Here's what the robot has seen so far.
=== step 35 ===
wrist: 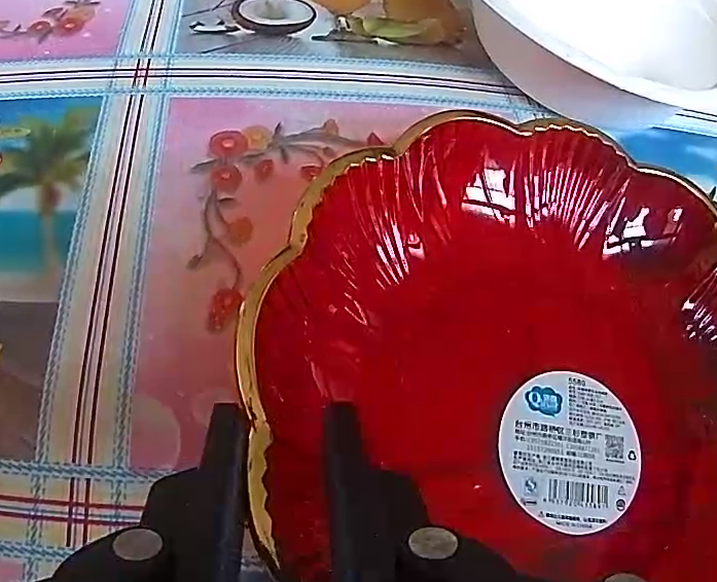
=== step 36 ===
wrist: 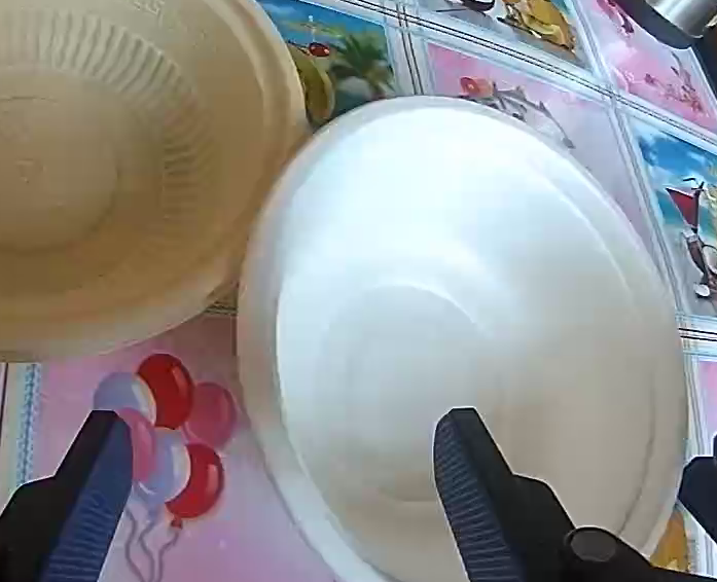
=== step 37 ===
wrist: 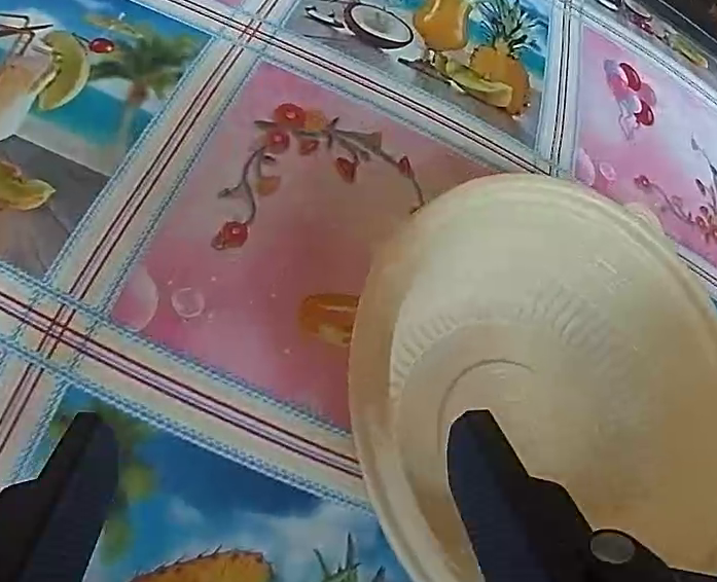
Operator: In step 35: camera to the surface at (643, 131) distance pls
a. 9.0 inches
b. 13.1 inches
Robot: a.
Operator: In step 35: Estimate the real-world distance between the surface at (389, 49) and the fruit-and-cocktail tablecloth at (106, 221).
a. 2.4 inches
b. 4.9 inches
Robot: b.
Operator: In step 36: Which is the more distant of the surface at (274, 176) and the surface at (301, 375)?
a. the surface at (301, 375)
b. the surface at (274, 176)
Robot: a.
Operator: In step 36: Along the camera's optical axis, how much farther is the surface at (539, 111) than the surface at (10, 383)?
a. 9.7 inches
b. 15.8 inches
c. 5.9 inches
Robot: c.
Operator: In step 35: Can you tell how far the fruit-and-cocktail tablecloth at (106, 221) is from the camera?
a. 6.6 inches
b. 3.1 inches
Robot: a.
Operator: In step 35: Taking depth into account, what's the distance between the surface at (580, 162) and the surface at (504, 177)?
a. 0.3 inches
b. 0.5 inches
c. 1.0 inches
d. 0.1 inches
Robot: c.
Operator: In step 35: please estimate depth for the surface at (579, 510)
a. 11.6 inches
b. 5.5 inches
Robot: b.
